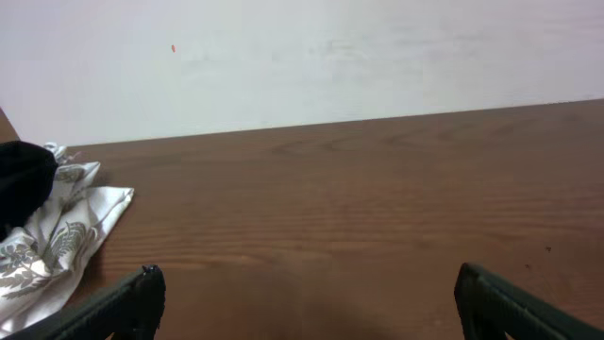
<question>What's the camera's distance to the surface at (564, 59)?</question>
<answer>577 millimetres.</answer>
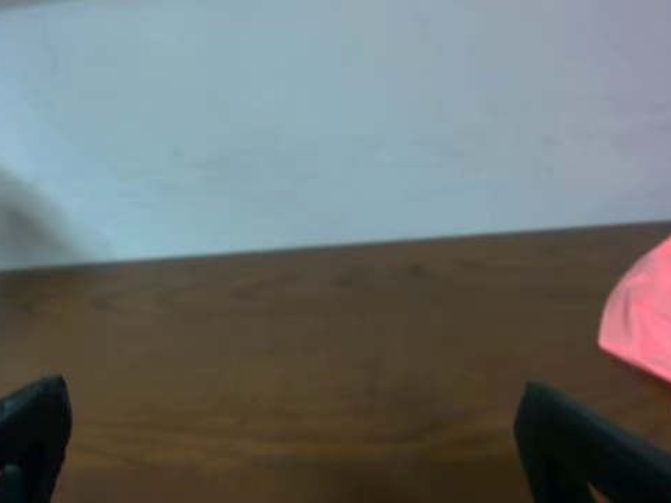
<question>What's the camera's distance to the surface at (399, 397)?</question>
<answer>425 millimetres.</answer>
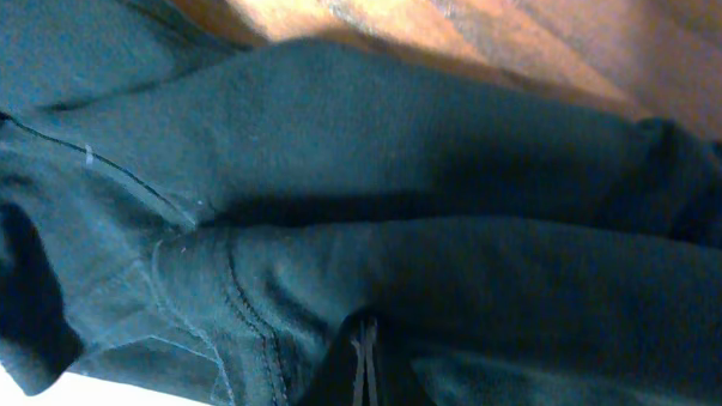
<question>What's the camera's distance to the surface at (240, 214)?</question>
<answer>103 millimetres.</answer>
